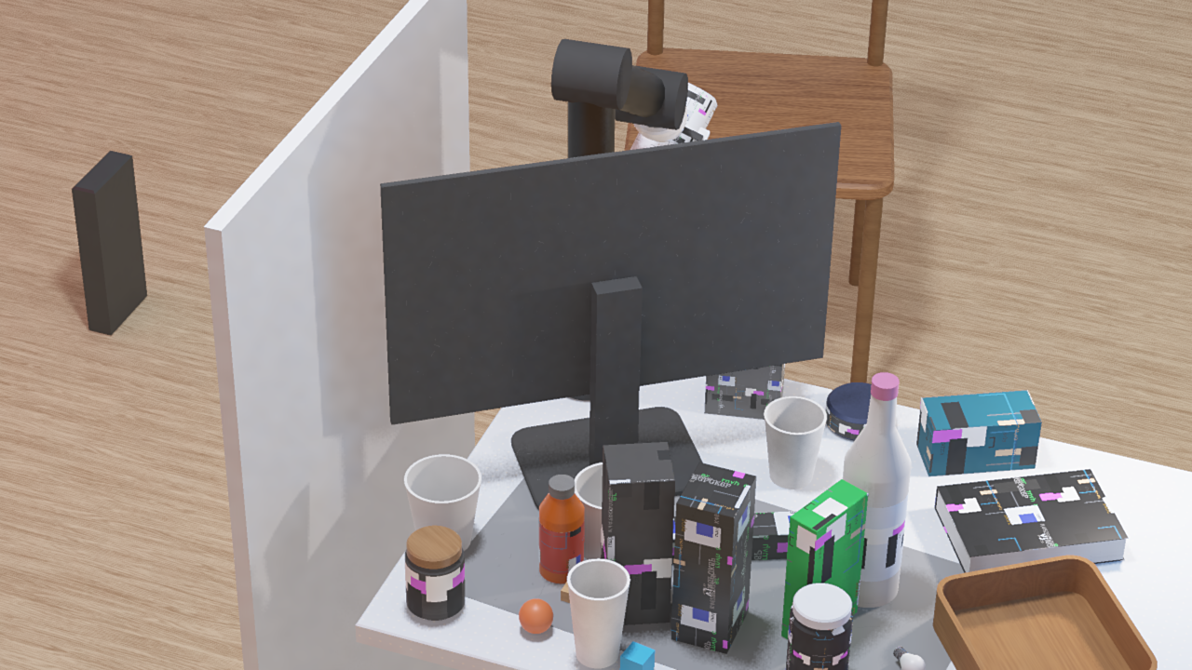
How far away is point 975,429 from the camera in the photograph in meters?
3.209

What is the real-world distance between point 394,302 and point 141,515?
4.411 ft

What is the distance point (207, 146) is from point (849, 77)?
1369 mm

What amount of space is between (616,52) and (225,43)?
252.1 cm

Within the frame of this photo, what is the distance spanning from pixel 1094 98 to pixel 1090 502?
2328 millimetres

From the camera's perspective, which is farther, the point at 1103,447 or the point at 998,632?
the point at 1103,447

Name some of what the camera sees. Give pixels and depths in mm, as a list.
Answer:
- ball (535, 616): 2978 mm
- box (978, 433): 3213 mm

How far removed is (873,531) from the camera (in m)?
2.979

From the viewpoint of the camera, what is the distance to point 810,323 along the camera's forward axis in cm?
321.2

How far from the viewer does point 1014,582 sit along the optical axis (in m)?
3.040

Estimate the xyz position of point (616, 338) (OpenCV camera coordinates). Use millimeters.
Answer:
(24, 4, 3110)

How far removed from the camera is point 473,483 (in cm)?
310.7

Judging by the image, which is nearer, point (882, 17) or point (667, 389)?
point (667, 389)

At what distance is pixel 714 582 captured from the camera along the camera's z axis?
2.924 metres

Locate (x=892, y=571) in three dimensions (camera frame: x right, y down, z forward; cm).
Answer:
(34.2, 27.3, 302.6)

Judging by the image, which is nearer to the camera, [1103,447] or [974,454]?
[974,454]

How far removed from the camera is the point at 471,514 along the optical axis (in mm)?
3085

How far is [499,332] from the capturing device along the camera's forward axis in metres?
3.093
